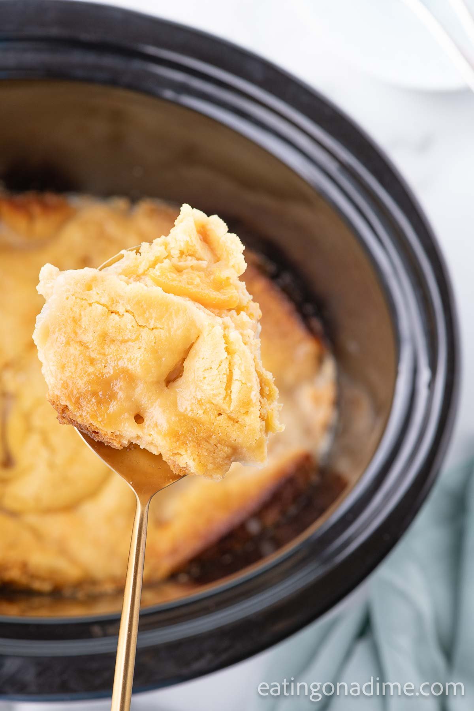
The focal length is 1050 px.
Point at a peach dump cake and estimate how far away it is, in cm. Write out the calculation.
Location: (161, 350)
Edges: (95, 269), (253, 463)
Apparent span = sqrt((253 - 95)**2 + (463 - 269)**2) = 250 px
Actual span ~ 7.5 cm
Depth = focal length * actual span / apparent span = 1050 * 7.5 / 250 = 31.5 cm
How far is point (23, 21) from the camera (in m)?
0.406
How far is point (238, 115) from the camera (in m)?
0.417
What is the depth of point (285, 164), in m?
0.421
